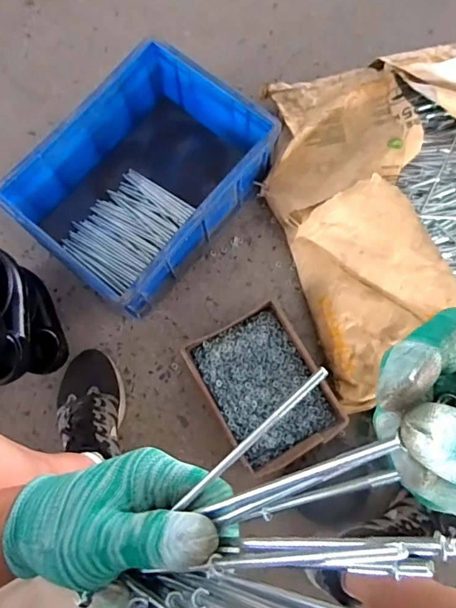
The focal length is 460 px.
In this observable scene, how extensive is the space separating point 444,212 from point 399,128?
6.54 inches

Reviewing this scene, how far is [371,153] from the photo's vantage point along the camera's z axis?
77.0 cm

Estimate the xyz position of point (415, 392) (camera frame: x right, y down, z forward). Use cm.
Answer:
(7.3, 3.4, 17.7)

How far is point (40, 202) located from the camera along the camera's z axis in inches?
31.57

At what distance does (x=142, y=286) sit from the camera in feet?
2.29

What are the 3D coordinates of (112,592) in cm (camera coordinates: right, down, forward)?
(-6.4, 16.0, 25.6)

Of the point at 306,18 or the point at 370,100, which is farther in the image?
the point at 306,18

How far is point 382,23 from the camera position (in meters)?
0.93

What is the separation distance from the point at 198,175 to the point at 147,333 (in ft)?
1.08

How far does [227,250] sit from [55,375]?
37.8 centimetres

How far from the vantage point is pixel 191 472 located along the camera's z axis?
256 mm

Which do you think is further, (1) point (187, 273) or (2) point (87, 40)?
(2) point (87, 40)

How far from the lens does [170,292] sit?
0.83 meters

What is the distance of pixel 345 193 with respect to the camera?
735 millimetres

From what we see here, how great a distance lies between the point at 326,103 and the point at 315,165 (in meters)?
0.12

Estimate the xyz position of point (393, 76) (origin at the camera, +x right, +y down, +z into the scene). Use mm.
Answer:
(296, -407, 808)

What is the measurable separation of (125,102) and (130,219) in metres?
0.21

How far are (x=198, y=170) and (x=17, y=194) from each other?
33.4cm

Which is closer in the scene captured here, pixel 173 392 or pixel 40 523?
pixel 40 523

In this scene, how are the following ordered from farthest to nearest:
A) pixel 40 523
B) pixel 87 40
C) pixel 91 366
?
pixel 87 40 → pixel 91 366 → pixel 40 523

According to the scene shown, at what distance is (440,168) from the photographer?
0.79 m

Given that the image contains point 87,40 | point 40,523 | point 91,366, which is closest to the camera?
point 40,523

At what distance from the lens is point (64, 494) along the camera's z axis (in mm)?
261
